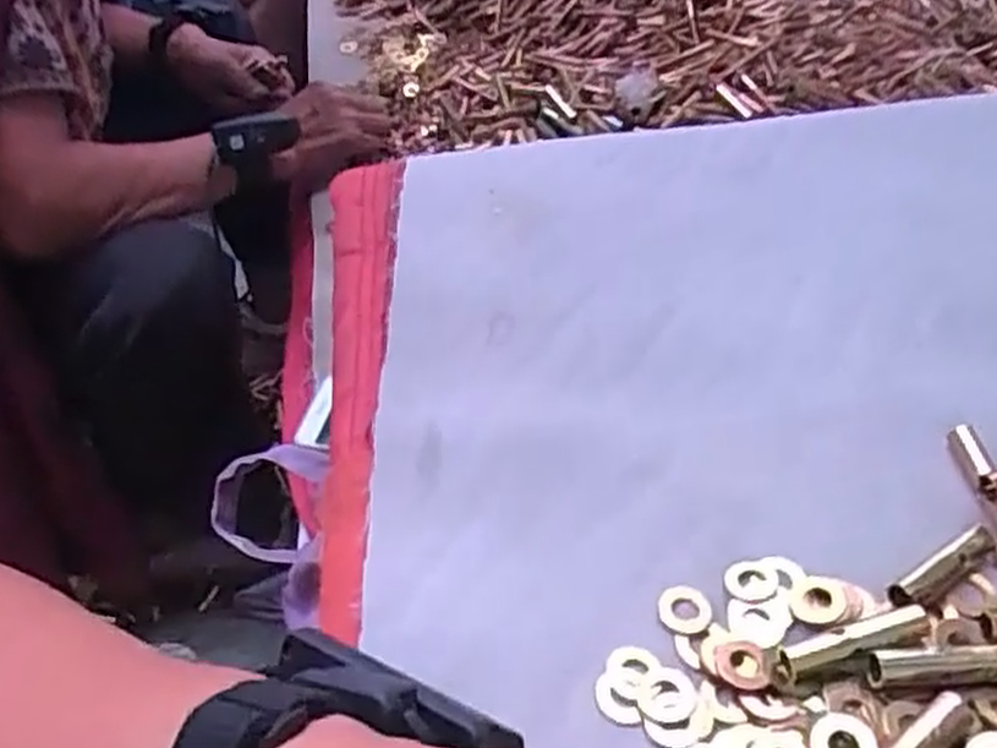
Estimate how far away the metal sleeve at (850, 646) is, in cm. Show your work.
Edges: (772, 674), (926, 611)
Actual size ≈ 4.8 cm
Apparent size = √((926 - 772)² + (674 - 611)²) = 166 px
Focal length ≈ 950 px
Distance = focal length · actual size / apparent size = 950 · 4.8 / 166 = 27.5 cm
